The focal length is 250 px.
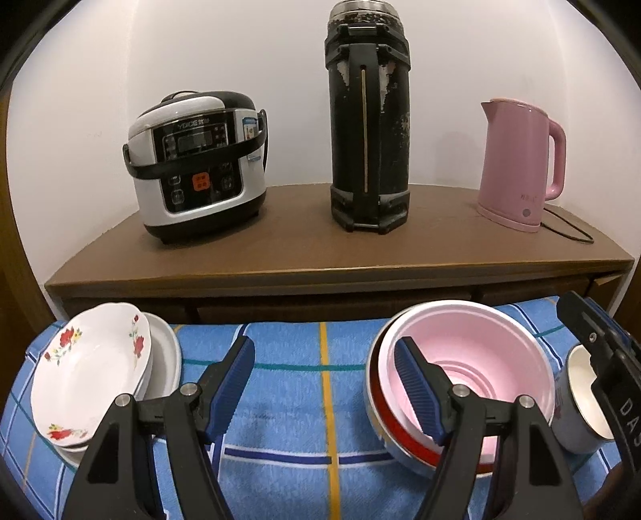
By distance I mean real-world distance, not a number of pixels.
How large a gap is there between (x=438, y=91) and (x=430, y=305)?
23.56 inches

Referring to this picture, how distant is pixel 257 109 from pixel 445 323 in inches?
22.71

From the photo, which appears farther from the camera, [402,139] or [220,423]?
[402,139]

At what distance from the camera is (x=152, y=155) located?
0.719ft

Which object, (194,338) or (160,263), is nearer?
(194,338)

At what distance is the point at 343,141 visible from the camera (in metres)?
0.263

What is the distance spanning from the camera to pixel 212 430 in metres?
0.060

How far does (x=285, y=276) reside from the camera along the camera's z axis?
234 millimetres

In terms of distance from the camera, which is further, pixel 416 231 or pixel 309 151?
pixel 309 151

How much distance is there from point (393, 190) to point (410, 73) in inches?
16.51

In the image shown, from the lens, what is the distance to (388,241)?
0.282 m

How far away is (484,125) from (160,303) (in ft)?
2.637

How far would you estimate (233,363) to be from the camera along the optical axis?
0.091m

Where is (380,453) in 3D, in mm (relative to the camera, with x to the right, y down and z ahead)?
(38, 116, 128)

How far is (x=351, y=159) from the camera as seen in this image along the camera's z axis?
26.1 centimetres

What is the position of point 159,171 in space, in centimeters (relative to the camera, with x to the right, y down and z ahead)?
(-19.6, -12.5, 22.9)

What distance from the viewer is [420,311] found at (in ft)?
0.468
